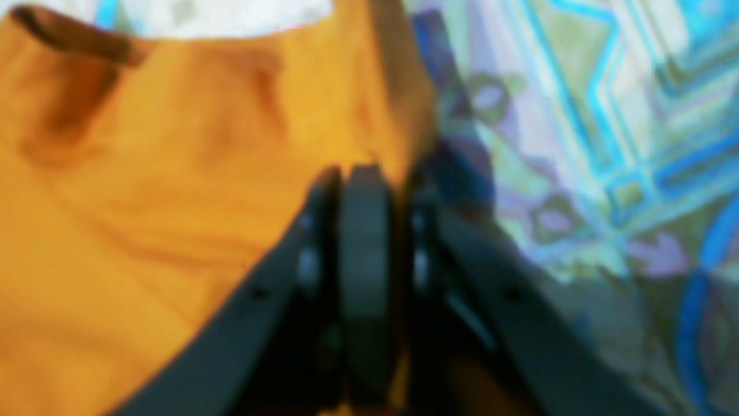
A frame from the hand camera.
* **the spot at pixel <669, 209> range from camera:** 5.4 inches
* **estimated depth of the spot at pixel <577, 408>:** 2.5 inches
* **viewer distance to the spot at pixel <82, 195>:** 5.8 inches
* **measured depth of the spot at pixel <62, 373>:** 5.9 inches
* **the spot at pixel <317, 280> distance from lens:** 3.5 inches
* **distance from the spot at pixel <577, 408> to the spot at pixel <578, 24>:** 4.2 inches
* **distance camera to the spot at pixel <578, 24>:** 5.6 inches
